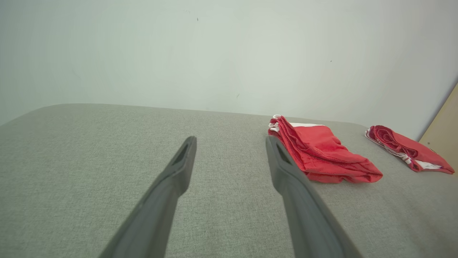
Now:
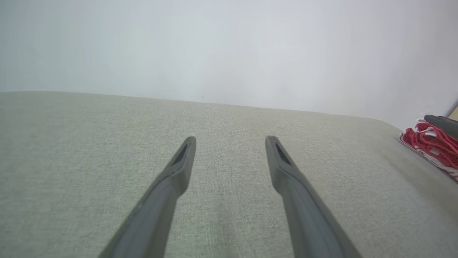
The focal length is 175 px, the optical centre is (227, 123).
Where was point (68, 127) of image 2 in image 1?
[119, 123]
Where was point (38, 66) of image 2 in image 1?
[77, 84]
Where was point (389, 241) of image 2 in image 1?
[327, 188]
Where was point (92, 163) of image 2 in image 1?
[140, 142]
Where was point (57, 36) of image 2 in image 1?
[94, 62]
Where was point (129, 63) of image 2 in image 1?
[149, 82]
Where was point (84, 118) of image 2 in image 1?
[128, 118]
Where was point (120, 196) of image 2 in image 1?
[160, 157]
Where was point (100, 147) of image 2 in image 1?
[143, 134]
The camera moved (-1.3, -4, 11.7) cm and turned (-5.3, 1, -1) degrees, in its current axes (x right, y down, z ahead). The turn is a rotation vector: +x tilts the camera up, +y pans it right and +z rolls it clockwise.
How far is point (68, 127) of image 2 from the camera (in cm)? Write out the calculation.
Match in image 1: (119, 123)
Lens distortion: too large to triangulate
Estimated depth ≈ 22.1 cm
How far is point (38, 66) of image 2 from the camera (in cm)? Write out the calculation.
Match in image 1: (77, 84)
Lens distortion: too large to triangulate
Estimated depth ≈ 45.3 cm
